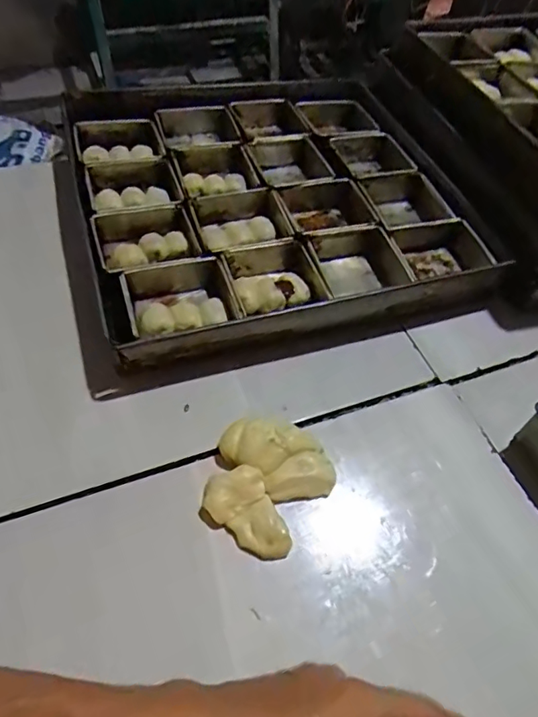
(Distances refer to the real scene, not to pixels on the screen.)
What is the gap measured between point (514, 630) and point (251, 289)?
0.422 metres

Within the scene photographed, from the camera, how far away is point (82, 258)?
1.763ft

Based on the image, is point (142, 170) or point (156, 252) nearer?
point (156, 252)

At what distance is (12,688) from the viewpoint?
26.7cm

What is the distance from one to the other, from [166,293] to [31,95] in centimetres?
234.8

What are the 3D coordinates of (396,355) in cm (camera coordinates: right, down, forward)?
(14.2, -0.3, 56.3)

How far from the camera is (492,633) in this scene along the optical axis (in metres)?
0.472

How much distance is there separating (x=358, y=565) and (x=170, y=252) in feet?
1.303

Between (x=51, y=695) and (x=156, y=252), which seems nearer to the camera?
(x=51, y=695)

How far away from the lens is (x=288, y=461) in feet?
1.486

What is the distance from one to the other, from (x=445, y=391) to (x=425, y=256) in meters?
0.206

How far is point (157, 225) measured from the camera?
624mm

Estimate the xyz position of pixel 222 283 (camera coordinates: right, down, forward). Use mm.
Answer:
(-54, -86, 581)

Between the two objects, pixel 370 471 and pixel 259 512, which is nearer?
pixel 259 512

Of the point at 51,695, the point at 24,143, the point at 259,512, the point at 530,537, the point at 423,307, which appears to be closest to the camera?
the point at 51,695

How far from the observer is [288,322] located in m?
0.525

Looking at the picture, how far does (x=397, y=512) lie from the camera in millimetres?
512

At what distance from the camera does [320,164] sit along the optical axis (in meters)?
0.739

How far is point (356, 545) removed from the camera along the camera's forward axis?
0.510 m

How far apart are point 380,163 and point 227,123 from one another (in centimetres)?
24.5

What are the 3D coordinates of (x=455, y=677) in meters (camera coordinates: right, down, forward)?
(0.172, 0.295, 0.467)

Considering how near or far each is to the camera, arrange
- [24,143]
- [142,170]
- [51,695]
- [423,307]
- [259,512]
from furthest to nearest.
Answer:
[24,143]
[142,170]
[423,307]
[259,512]
[51,695]

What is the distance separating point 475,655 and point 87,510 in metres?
0.378
